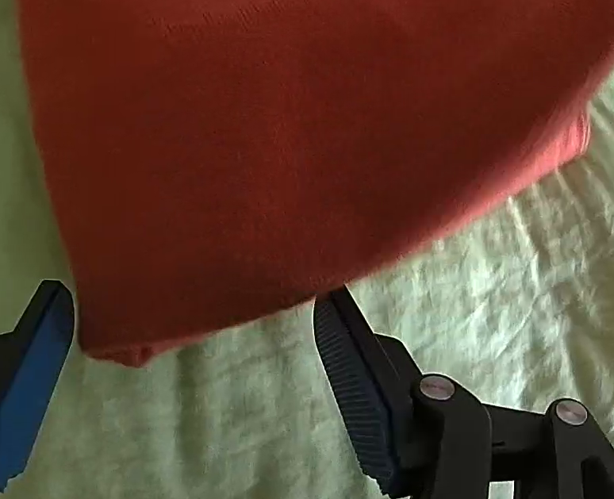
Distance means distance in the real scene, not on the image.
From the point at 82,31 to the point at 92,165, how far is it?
0.139 ft

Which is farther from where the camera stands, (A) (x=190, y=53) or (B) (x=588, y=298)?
(B) (x=588, y=298)

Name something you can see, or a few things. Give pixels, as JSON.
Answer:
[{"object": "rust-red knitted garment", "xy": [283, 44]}]

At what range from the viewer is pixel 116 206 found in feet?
0.393

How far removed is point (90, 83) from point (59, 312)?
6.5 cm

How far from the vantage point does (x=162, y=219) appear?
119mm

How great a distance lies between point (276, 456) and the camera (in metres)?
0.143

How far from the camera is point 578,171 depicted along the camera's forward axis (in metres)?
0.224

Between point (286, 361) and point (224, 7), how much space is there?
0.358 feet

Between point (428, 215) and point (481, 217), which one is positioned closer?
point (428, 215)

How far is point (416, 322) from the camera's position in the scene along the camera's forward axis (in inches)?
6.88

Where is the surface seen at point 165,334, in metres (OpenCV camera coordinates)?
(-0.035, 0.023, 0.122)

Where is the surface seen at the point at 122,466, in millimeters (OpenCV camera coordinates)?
(-49, 65, 126)

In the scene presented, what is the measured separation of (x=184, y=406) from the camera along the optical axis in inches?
5.42

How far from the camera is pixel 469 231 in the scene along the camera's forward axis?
197mm

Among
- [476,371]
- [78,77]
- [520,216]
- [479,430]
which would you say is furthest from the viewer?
[520,216]

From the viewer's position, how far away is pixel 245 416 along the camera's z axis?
0.143 metres
